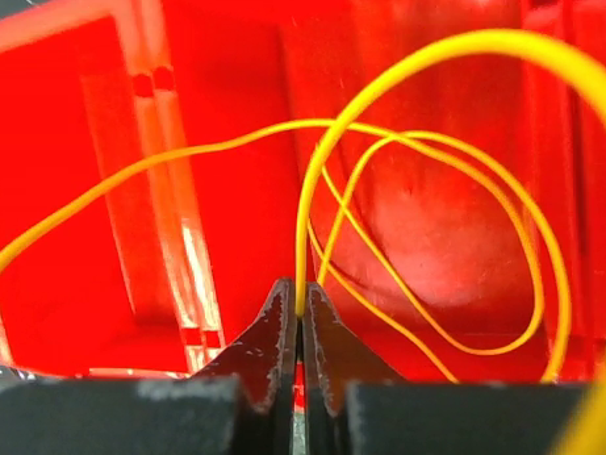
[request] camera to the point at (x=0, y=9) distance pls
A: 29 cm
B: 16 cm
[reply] A
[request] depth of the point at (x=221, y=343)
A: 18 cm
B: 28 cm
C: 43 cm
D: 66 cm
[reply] A
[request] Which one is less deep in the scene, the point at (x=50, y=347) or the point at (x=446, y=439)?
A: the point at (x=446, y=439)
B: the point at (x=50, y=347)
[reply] A
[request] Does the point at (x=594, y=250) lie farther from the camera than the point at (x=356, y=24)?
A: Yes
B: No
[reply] B
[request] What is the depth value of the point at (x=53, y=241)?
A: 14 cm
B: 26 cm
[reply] B
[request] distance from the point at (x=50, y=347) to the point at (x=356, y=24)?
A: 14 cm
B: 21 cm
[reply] B
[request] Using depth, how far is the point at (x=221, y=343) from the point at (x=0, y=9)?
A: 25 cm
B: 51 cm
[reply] A
